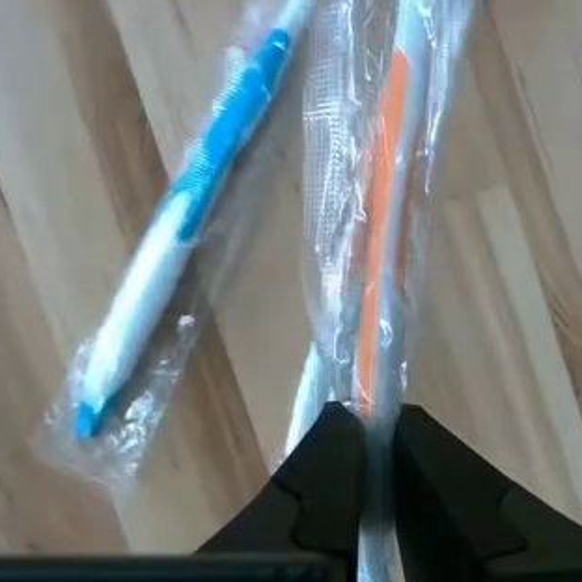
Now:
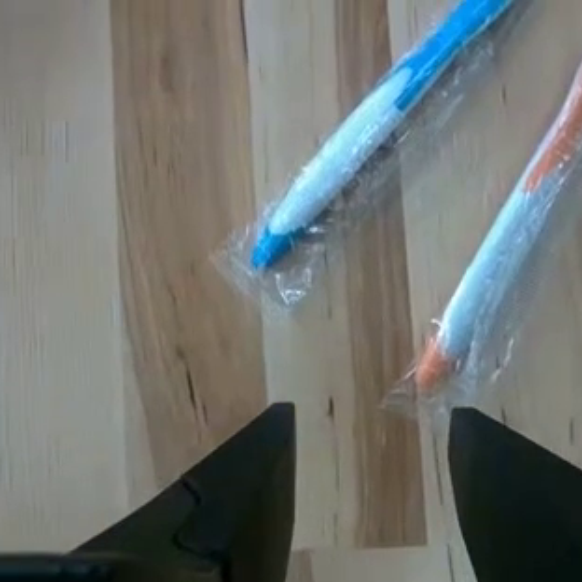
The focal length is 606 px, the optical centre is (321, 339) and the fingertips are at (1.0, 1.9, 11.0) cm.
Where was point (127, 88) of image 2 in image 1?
out of view
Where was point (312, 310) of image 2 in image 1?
[156, 467]
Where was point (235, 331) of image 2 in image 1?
[83, 508]
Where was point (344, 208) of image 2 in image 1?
[159, 354]
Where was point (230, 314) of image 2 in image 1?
[72, 492]
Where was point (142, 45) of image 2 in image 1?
out of view
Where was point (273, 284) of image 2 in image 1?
[108, 450]
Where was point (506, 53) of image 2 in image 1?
[288, 144]
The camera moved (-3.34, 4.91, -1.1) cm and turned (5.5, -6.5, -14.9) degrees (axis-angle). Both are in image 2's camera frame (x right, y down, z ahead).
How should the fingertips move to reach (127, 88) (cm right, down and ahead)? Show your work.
In image 1: out of view, so can't triangulate
Depth by eye ≈ 18.9 cm
Right of the camera = (x - centre x) × depth / focal length = (127 - 321) × 18.9 / 606 = -6.1 cm
Down from the camera = (y - centre y) × depth / focal length = (88 - 339) × 18.9 / 606 = -7.8 cm
Offset = (right, down, depth) - fingertips = (-6.1, -7.8, 18.9) - (1.0, 1.9, 11.0) = (-7.1, -9.7, 7.9) cm
Between the fingers? no
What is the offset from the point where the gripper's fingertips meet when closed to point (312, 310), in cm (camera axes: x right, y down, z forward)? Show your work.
In image 1: (156, 467)
Lens distortion: small
Corrected for the turn = (156, 467) rotated by (-5.5, 6.5, 14.9) degrees = (190, 486)
Disparity in y = 486 - 310 = 176 px
Pixels from centre = 486 - 339 = 147 px
Depth = (focal length × move down - pixels from centre × move ahead) / disparity = (606 × 4.91 - 147 × (-1.1)) / 176 = (2975.46 - (-161.7)) / 176 = 3137.16 / 176 = 17.8 cm
Right of the camera = (x - centre x) × depth / focal length = (312 - 321) × 17.8 / 606 = -0.3 cm
Down from the camera = (y - centre y) × depth / focal length = (310 - 339) × 17.8 / 606 = -0.9 cm
Offset = (right, down, depth) - fingertips = (-0.3, -0.9, 17.8) - (1.0, 1.9, 11.0) = (-1.3, -2.8, 6.8) cm
Between the fingers? no
